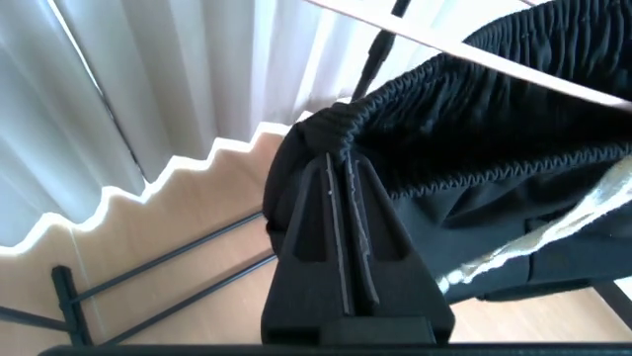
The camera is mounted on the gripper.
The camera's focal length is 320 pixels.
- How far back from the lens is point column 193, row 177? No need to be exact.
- roughly 50 in
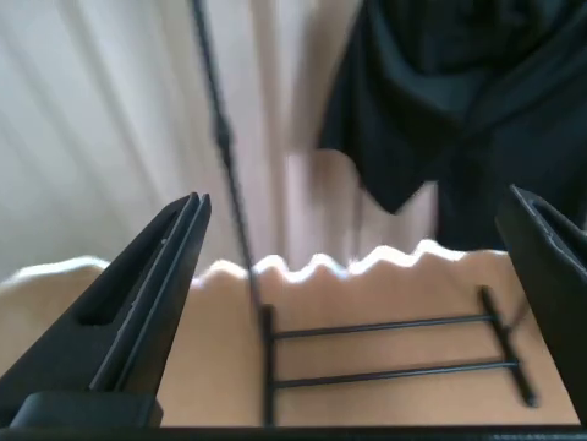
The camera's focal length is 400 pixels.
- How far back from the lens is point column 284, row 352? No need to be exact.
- roughly 52 in
